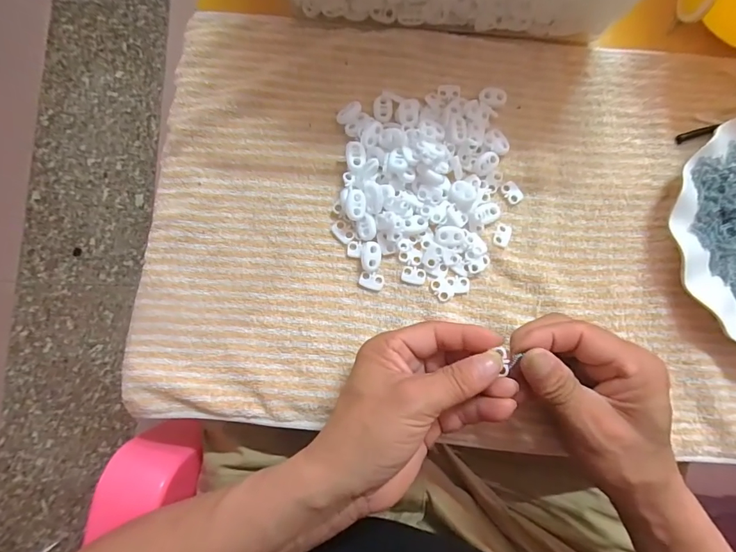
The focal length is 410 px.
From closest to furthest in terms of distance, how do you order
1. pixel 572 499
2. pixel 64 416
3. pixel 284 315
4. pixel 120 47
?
1. pixel 284 315
2. pixel 572 499
3. pixel 64 416
4. pixel 120 47

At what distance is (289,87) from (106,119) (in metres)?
0.747

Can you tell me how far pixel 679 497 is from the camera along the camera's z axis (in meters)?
0.237

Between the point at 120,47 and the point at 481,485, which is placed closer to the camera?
the point at 481,485

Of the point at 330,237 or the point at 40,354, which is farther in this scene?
the point at 40,354

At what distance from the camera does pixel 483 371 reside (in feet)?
0.812

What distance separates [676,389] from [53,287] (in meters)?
0.979

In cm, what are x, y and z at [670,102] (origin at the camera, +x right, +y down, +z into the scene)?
(24.6, -14.2, 33.7)

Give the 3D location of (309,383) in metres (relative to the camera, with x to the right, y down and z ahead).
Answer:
(-0.043, 0.079, 0.304)

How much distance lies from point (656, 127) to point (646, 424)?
0.242 m

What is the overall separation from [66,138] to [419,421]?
995 millimetres

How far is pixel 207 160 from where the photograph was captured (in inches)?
12.96

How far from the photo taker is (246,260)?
1.041 feet

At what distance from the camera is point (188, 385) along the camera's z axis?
0.300 meters

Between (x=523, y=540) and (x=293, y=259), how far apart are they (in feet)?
0.998

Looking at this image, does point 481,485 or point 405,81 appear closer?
point 405,81

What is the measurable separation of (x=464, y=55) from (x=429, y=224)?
0.146 metres

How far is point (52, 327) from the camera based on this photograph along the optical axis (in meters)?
0.791

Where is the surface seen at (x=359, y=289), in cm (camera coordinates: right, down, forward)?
(-0.6, 1.0, 31.6)

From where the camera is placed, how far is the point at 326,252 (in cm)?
32.0

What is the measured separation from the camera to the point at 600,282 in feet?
1.054

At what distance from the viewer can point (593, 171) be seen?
332 millimetres

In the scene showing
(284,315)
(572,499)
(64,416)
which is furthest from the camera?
(64,416)
